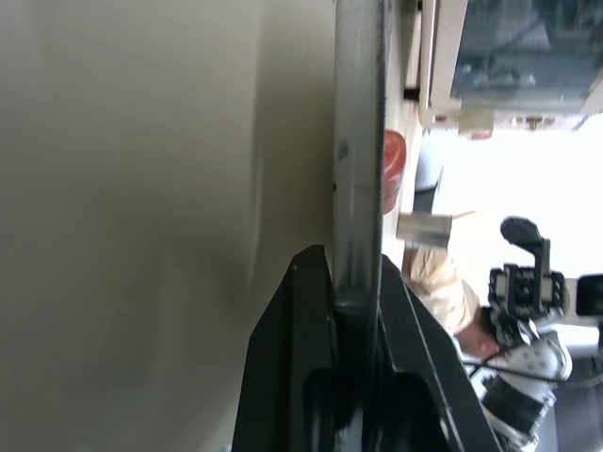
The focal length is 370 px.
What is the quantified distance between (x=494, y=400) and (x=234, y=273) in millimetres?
435

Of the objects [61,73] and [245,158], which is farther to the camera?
[245,158]

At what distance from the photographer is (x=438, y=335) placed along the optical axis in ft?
0.218

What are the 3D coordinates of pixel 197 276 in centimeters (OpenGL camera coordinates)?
(-2.3, -1.1, -8.2)

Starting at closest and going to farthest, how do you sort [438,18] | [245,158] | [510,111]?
[245,158] → [438,18] → [510,111]

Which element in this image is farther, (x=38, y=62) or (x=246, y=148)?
(x=246, y=148)

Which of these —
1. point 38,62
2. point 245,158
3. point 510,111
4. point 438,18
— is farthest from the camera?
point 510,111

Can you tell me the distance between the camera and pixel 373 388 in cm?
6.3

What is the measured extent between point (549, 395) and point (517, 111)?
1.031 ft

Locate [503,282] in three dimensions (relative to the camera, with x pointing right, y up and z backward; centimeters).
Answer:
(21.8, -6.0, -39.8)

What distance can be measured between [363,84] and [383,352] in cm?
4.4

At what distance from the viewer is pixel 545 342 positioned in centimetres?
39.6

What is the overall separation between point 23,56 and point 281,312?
2.18 inches

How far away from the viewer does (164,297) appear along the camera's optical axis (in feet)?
0.247

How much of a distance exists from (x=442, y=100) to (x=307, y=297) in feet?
1.326

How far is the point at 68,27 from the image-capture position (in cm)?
5.3

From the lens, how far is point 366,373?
2.47 inches

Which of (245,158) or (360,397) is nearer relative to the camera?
(360,397)

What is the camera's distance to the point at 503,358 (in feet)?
1.357

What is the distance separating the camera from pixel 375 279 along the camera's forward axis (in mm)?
62

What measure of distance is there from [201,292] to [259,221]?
0.083 feet

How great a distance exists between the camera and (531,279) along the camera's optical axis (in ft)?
1.245

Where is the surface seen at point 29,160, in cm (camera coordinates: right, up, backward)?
(-3.8, 0.9, -5.1)
